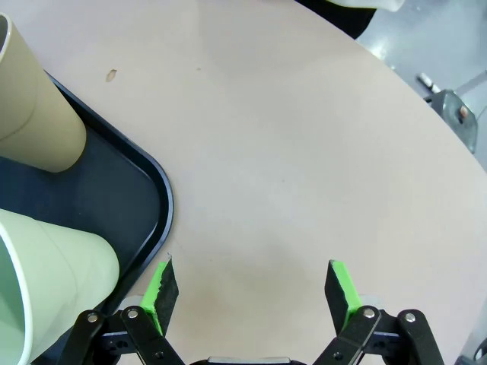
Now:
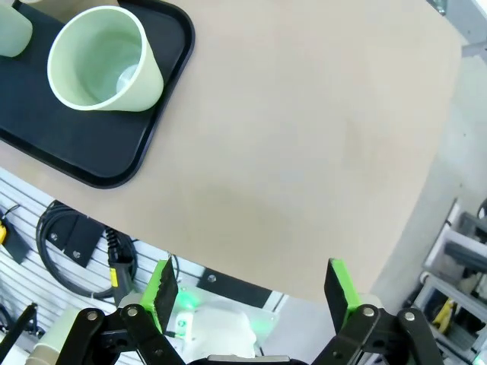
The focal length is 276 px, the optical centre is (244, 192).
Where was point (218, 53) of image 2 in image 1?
[203, 249]
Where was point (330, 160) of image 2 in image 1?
out of view
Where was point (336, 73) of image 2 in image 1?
[362, 290]
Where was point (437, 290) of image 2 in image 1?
out of view
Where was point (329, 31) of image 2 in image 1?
[365, 228]
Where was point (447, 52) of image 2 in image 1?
out of view
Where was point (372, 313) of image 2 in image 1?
on the gripper
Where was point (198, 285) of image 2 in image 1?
out of view
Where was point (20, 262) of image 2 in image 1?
out of view
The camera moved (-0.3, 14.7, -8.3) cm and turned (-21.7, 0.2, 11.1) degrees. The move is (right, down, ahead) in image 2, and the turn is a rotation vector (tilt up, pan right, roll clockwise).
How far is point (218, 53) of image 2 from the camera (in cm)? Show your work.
Match in image 1: (203, 249)
Lens distortion: too large to triangulate
Depth by eye: about 33.0 cm
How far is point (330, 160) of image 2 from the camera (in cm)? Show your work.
Match in image 1: out of view, so can't triangulate
Depth by eye: about 37.9 cm
